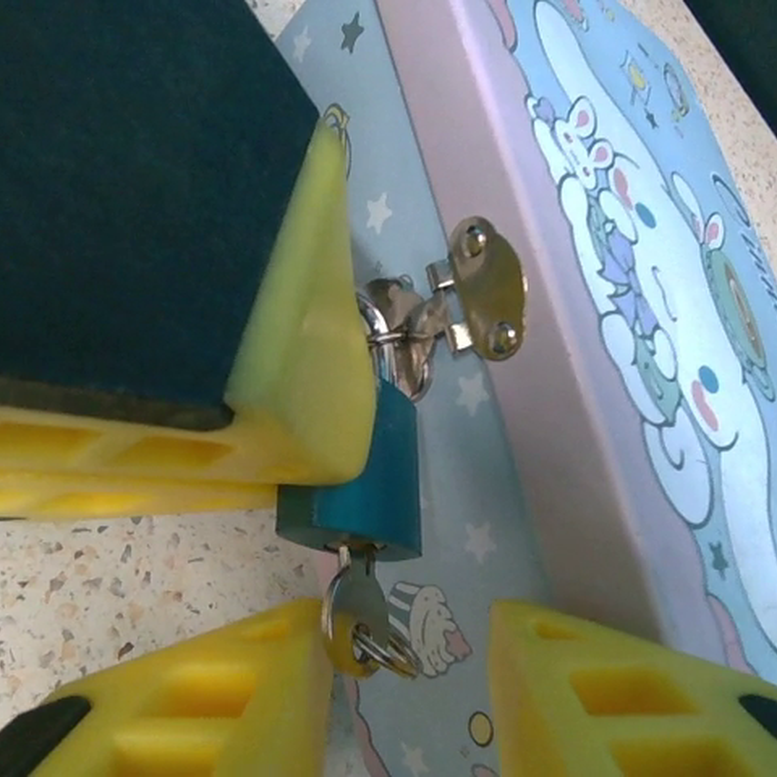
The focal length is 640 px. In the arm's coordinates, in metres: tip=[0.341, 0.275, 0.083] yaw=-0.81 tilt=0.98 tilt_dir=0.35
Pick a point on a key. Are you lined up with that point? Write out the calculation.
Key: at (350, 615)
Going straight down, the gripper lands at: (410, 630)
Error right in the picture ≈ -0.012 m
Error up in the picture ≈ 0.002 m
Picture right, in the arm's axes = (cos(yaw), sin(yaw)) = (cos(-0.81), sin(-0.81)) = (0.689, -0.724)
Picture up, in the arm's axes = (-sin(yaw), cos(yaw)) = (0.724, 0.689)
Move = error right × picture right + error up × picture up = -0.012 × (0.689, -0.724) + 0.002 × (0.724, 0.689) = (-0.007, 0.010) m
Goal = tip + move = (0.341, 0.275) + (-0.007, 0.010) = (0.334, 0.285) m
Distance to move = √((-0.007)² + 0.010²) = 0.012 m
Lined up (within 0.02 m)? 0.012 < 0.02, so yes
